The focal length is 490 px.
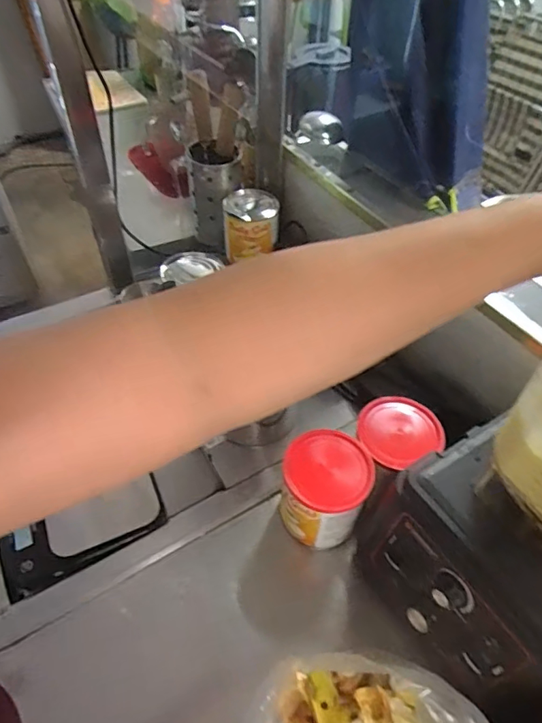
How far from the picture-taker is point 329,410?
2.446 ft

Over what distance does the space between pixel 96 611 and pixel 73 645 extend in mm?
39

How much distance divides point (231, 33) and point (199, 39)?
126 mm

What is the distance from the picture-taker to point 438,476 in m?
0.46

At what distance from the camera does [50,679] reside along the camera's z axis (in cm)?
52.7

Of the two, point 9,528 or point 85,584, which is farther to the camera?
point 85,584

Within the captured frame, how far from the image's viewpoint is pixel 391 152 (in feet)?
3.75

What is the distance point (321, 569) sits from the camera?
0.59m

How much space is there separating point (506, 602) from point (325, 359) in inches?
12.25

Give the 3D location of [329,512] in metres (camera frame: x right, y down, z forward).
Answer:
(0.063, 0.161, 0.524)

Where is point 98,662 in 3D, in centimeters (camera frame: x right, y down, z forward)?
(-19.0, 33.0, 53.9)

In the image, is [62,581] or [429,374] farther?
[429,374]

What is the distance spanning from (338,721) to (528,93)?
2.51 metres

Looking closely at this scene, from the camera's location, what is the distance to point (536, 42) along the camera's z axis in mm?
2158

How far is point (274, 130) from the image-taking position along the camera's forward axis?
894 mm

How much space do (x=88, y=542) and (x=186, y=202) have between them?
79.1cm

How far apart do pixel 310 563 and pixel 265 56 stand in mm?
740

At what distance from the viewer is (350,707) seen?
0.48 meters

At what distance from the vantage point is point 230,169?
909 millimetres

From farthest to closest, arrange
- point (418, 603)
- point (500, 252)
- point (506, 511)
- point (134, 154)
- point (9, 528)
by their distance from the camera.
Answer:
point (134, 154) > point (418, 603) > point (506, 511) > point (500, 252) > point (9, 528)

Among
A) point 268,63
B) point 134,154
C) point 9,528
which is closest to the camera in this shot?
point 9,528

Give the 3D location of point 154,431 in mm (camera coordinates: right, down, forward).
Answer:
(-53, 32, 223)
